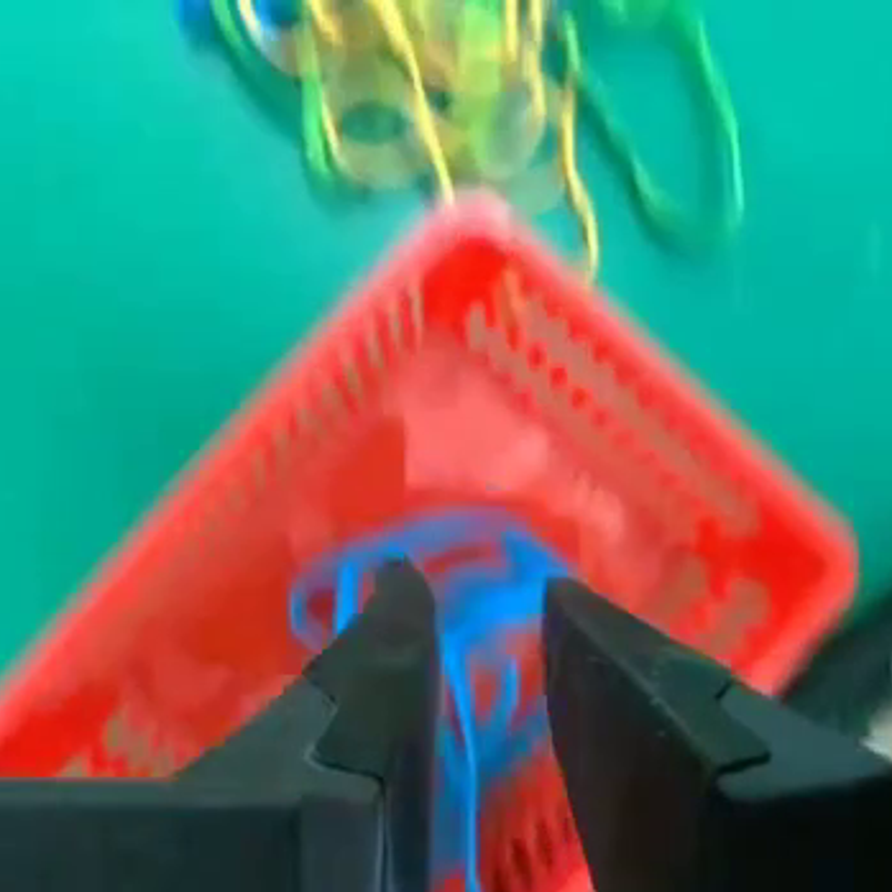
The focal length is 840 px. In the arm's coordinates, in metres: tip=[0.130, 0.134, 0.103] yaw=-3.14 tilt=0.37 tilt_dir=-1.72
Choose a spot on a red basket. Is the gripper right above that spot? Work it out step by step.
Red basket: at (660, 486)
Where the gripper would land: (429, 539)
Offset right in the picture ≈ 0.055 m
Offset up in the picture ≈ 0.014 m
Picture right, in the arm's axes = (cos(yaw), sin(yaw)) = (cos(-3.14), sin(-3.14)) = (-1.000, -0.002)
Picture up, in the arm's axes = (-sin(yaw), cos(yaw)) = (0.002, -1.000)
Move = offset right × picture right + offset up × picture up = 0.055 × (-1.000, -0.002) + 0.014 × (0.002, -1.000) = (-0.055, -0.014) m
Goal = tip + move = (0.130, 0.134) + (-0.055, -0.014) = (0.075, 0.120) m
Length of the move = √((-0.055)² + (-0.014)²) = 0.057 m
Lined up (within 0.02 m)? 0.057 ≥ 0.02, so no
